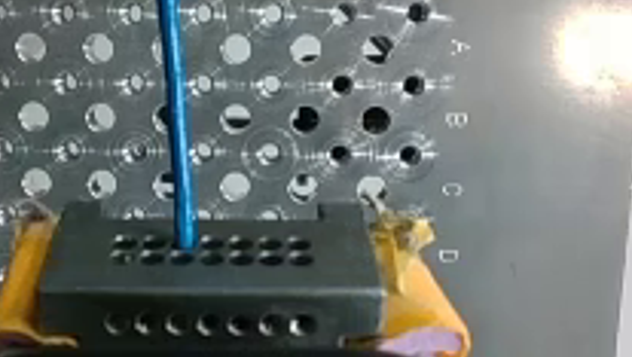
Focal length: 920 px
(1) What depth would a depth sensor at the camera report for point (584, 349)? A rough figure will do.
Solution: Depth: 30 cm.
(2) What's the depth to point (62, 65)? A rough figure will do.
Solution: Roughly 27 cm.
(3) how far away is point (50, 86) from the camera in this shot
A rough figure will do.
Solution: That's 27 cm.
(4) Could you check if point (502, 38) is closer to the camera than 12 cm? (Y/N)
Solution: N
